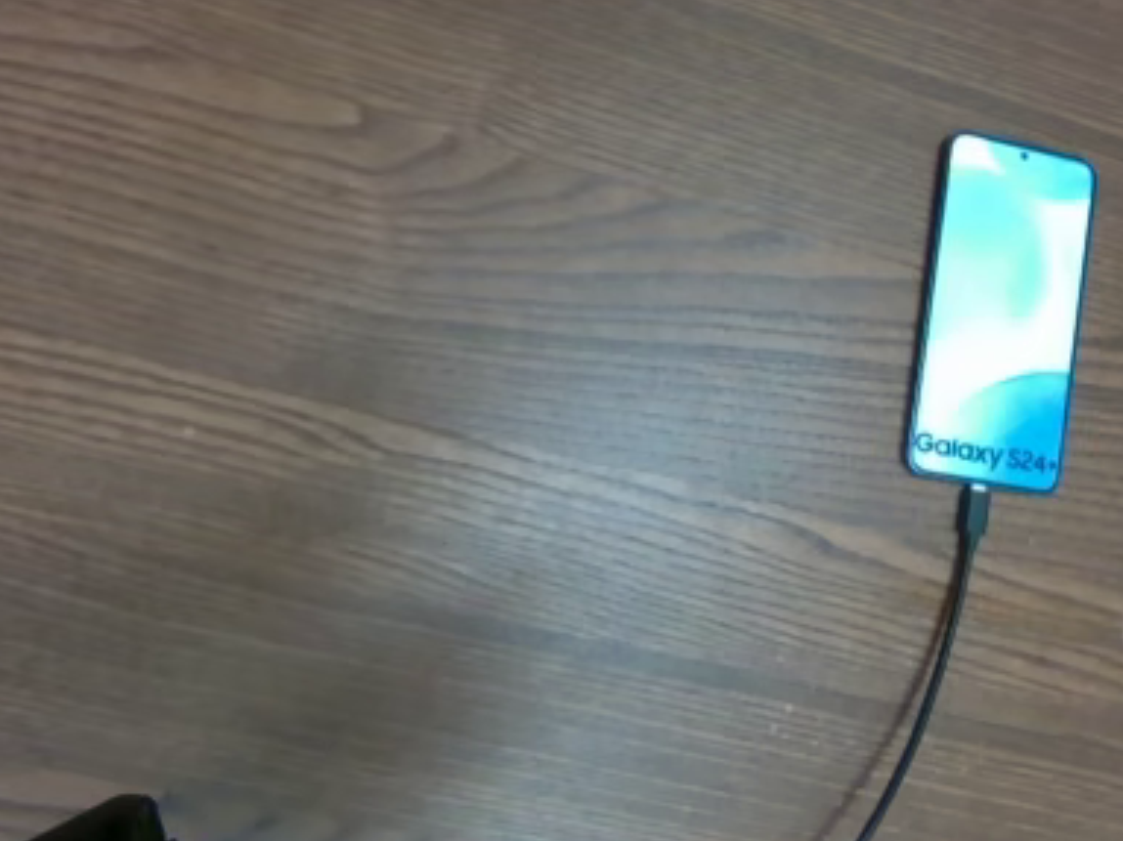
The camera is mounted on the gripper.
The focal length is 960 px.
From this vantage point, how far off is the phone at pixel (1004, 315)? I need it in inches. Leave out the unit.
16.9

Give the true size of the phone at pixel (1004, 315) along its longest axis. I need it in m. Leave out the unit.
0.157

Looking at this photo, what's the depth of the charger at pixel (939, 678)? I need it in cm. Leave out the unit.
42.7

